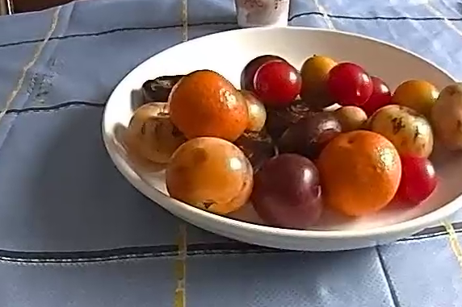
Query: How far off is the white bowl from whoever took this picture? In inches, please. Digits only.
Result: 15.8
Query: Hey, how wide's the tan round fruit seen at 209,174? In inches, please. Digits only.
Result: 1.7
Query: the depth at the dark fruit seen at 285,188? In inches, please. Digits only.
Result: 9.6
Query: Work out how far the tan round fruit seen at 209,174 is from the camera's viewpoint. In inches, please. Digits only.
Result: 9.4
